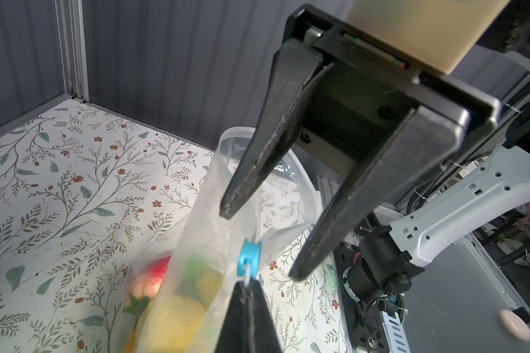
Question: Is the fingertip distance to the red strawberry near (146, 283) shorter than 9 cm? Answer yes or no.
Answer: no

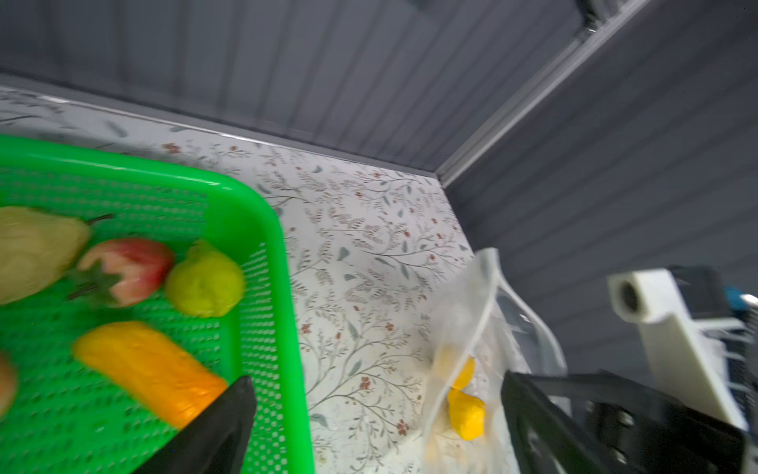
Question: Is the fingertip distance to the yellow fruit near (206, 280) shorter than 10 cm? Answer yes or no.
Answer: no

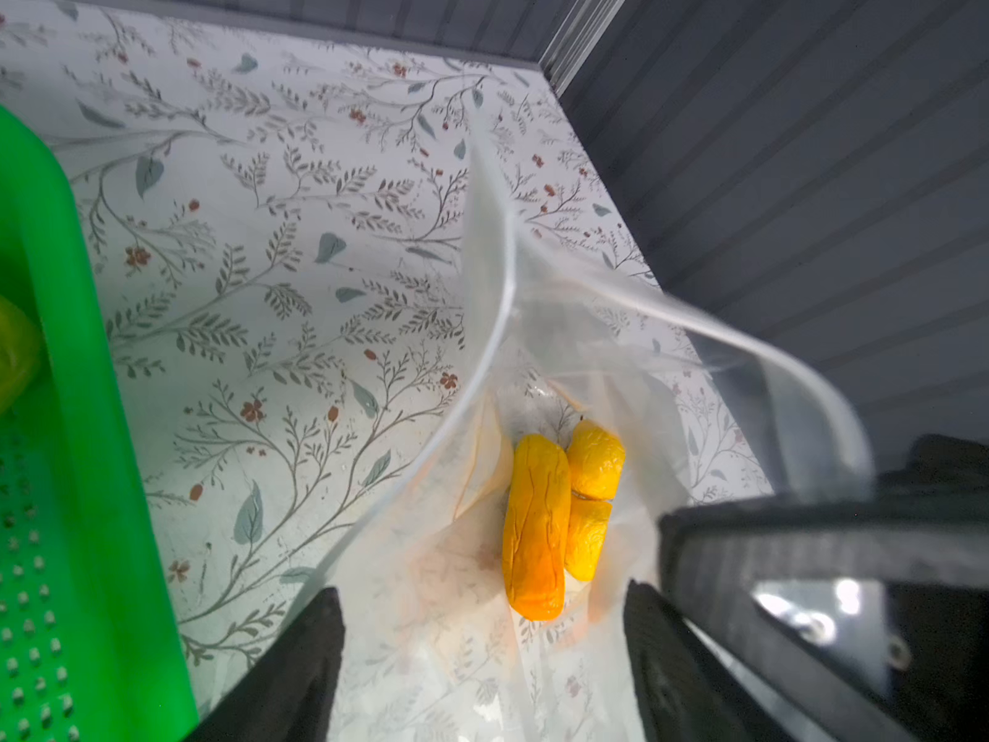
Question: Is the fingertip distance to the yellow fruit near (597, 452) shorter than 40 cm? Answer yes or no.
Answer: yes

